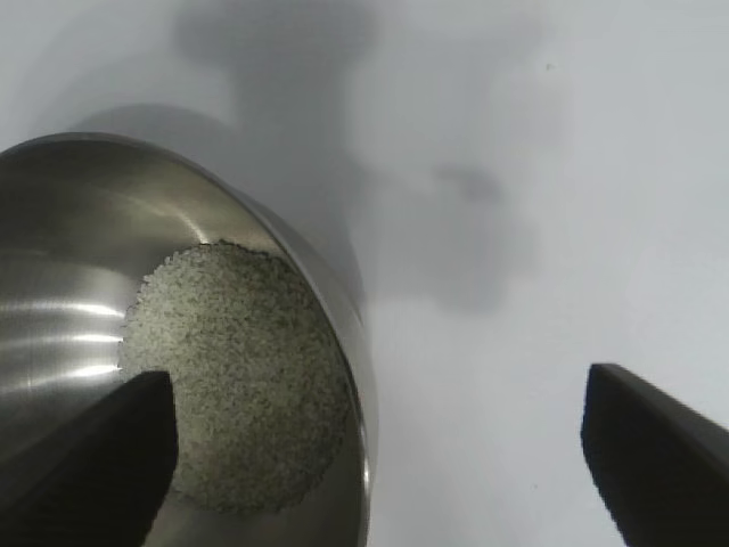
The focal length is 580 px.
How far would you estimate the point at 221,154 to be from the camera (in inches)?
10.33

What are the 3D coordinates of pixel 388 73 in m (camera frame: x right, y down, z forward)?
(0.009, -0.077, 0.241)

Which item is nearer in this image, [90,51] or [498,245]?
[498,245]

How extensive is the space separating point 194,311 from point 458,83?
149mm

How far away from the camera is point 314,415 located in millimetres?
244

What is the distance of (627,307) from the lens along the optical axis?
219mm

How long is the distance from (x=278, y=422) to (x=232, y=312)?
0.167ft

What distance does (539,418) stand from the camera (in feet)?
0.748

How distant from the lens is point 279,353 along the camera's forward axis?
247 millimetres

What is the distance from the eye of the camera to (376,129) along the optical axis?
24.3 centimetres

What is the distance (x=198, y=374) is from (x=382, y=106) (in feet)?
0.459

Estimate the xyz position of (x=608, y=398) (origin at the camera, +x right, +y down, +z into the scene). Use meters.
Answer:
(0.045, 0.026, 0.110)

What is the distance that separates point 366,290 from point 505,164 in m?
0.076

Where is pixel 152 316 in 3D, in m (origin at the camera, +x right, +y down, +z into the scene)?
(-0.096, 0.025, 0.262)

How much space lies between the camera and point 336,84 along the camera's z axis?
0.812ft

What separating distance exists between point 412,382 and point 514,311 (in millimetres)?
51

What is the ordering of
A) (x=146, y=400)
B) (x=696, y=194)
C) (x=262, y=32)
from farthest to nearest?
1. (x=262, y=32)
2. (x=696, y=194)
3. (x=146, y=400)

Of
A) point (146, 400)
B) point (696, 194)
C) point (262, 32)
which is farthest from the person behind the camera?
point (262, 32)

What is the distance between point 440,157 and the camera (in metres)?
0.236

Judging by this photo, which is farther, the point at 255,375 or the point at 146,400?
the point at 255,375

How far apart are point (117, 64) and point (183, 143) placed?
0.051 m

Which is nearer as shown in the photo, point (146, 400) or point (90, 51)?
point (146, 400)

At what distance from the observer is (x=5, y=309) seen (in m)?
0.223
